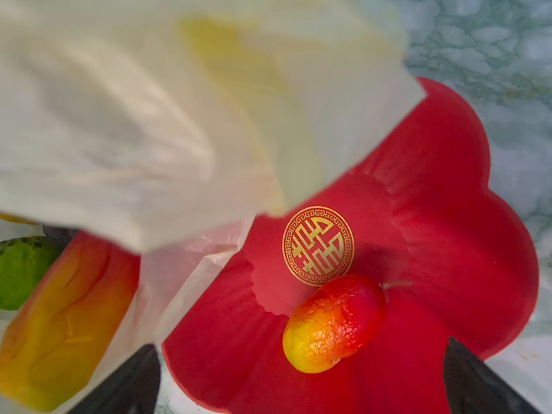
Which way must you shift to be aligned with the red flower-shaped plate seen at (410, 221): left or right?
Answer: From what I can see, right.
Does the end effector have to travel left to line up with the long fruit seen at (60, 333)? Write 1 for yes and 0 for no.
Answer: 1
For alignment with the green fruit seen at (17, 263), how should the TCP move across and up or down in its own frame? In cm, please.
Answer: The in-plane displacement from the gripper axis to the green fruit seen at (17, 263) amounts to 25.2 cm to the left and 8.1 cm down.
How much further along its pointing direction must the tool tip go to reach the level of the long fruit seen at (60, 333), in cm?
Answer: I'd say 3.8 cm.
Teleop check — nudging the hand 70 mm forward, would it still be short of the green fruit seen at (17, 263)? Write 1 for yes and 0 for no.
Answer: 1
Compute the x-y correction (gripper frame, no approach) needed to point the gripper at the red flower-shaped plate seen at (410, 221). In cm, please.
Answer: It's 8.4 cm to the right and 2.6 cm down in the gripper's frame.
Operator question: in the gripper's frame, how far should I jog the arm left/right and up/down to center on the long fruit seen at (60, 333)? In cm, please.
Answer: The in-plane displacement from the gripper axis to the long fruit seen at (60, 333) amounts to 11.8 cm to the left and 3.5 cm down.
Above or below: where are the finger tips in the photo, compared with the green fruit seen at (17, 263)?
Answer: In the photo, the finger tips are below the green fruit seen at (17, 263).
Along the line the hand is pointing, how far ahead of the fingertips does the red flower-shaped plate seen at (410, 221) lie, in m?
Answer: 0.119 m more.
